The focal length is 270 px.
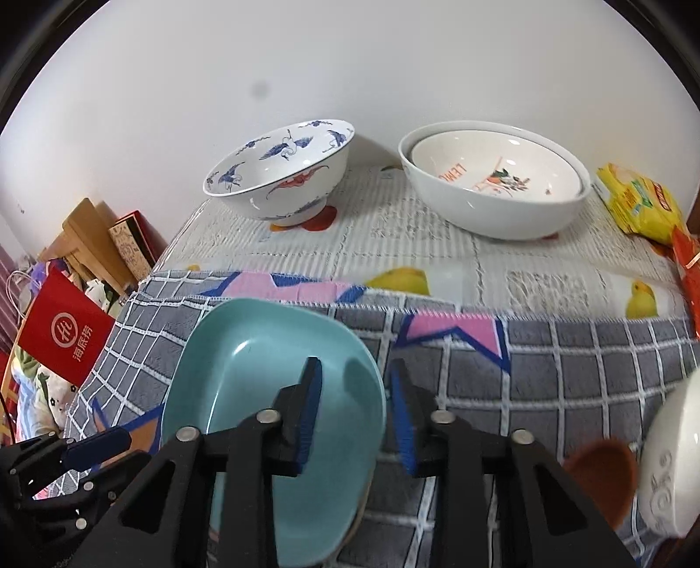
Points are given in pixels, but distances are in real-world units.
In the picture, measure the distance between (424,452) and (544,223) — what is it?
0.19 metres

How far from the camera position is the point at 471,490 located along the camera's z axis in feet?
0.15

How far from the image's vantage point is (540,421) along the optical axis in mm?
126

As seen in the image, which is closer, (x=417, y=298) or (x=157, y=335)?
(x=417, y=298)

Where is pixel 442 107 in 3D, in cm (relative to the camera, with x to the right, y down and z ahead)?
(10.9, -24.0, 26.5)

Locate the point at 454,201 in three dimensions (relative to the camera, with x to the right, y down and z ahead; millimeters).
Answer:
(75, -73, 185)

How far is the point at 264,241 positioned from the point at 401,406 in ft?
0.83

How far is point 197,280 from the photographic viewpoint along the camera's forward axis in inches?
10.47

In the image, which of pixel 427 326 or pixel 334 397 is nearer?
pixel 334 397

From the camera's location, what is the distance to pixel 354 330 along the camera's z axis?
0.19m

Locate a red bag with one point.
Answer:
(65, 331)

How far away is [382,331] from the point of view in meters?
0.18

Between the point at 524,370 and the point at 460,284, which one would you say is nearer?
the point at 524,370

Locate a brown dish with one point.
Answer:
(603,476)

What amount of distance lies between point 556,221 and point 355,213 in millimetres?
203

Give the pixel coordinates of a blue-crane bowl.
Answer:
(280, 174)

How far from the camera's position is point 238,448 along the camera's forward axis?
0.06m

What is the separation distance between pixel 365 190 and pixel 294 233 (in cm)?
10.5

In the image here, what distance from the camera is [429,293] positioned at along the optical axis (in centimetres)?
19.4

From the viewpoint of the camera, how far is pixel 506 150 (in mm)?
255

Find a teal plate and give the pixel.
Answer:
(271, 393)
